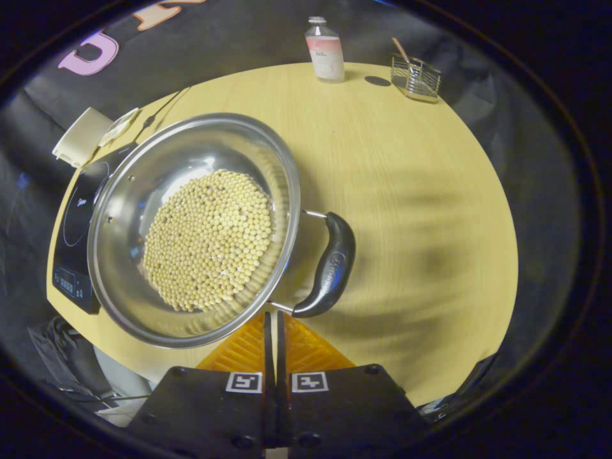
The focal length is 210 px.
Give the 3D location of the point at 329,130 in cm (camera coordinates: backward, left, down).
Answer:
(-26.3, -3.9, -16.1)

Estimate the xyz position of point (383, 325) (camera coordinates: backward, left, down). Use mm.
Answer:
(-175, -82, 106)

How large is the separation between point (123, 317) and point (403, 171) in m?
0.395

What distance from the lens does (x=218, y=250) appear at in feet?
0.685

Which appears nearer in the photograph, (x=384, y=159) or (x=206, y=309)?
(x=206, y=309)

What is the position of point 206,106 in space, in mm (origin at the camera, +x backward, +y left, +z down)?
(-326, 197, -306)

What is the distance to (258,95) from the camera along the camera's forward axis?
0.316 metres

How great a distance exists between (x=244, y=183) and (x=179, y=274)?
0.479ft

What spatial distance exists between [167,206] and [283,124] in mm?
219

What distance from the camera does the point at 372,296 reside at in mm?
186

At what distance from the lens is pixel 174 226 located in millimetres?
222

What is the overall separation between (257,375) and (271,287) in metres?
0.074

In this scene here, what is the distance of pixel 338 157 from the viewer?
245mm

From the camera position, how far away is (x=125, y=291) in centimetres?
17.3

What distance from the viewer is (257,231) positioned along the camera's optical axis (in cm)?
21.2

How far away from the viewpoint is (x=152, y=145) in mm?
194

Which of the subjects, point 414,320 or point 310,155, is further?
point 310,155

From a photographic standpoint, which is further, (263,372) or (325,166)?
(325,166)

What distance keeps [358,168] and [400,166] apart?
0.195ft

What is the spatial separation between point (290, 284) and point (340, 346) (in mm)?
91

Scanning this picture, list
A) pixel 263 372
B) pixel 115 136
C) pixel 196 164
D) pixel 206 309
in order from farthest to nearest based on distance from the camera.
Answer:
1. pixel 115 136
2. pixel 196 164
3. pixel 206 309
4. pixel 263 372

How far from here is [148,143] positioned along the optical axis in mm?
191

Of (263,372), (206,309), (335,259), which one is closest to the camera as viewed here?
(263,372)
